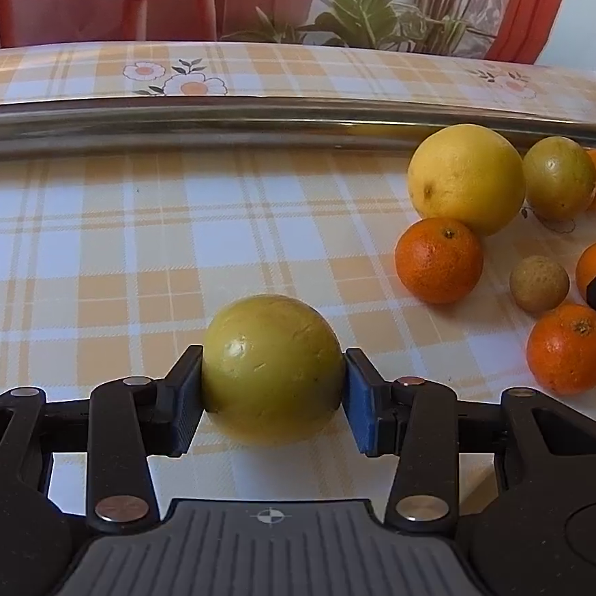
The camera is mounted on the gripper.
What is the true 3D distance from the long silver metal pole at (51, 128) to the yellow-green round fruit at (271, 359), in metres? Estimated: 0.171 meters.
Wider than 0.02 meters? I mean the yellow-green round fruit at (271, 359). Yes.
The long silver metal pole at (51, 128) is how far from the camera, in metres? Roughly 0.229 meters.
